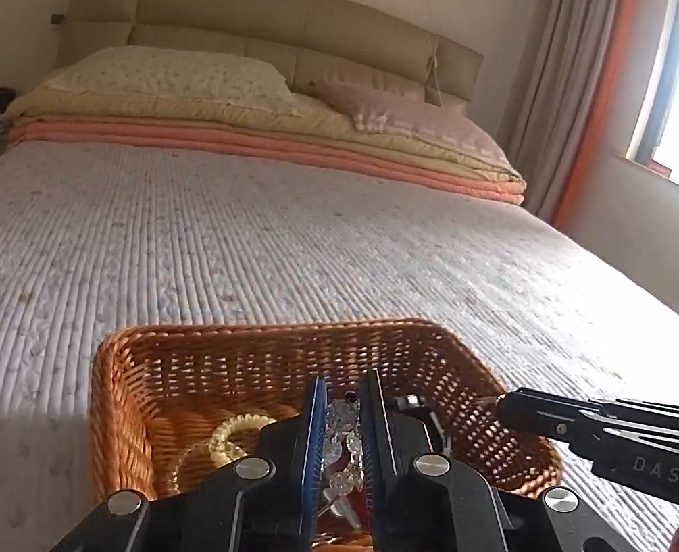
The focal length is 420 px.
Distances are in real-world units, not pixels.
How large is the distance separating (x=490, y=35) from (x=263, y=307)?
2.153 meters

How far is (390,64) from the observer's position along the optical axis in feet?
5.430

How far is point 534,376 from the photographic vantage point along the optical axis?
447 millimetres

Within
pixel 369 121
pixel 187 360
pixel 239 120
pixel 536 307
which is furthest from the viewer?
pixel 369 121

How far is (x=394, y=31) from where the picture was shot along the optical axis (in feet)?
5.237

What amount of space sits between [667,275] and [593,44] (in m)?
1.194

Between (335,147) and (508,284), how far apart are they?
66.8cm

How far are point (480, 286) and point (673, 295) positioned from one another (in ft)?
4.634

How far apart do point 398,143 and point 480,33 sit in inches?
47.57

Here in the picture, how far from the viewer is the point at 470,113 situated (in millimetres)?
2074

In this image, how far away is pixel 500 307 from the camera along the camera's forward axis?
606 mm

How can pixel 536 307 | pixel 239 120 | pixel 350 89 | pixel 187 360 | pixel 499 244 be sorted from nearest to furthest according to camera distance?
pixel 187 360 < pixel 536 307 < pixel 499 244 < pixel 239 120 < pixel 350 89

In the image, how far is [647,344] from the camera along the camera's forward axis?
2.124 ft

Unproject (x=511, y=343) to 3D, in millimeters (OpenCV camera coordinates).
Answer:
(227, 88, 510)

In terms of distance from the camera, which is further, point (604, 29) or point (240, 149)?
point (604, 29)

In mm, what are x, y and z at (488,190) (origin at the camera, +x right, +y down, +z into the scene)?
(545, -313, 1434)

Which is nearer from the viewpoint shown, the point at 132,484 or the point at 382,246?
the point at 132,484

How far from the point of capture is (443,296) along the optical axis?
0.587m

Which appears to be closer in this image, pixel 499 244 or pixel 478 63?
pixel 499 244

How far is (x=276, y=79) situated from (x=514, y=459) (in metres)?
1.171

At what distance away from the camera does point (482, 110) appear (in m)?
2.089

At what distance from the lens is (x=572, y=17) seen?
1671 millimetres

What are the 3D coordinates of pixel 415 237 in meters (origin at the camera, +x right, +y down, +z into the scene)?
(0.147, -0.074, 0.791)
